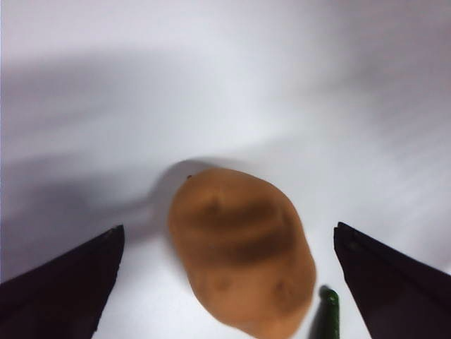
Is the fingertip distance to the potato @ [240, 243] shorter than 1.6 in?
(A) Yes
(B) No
A

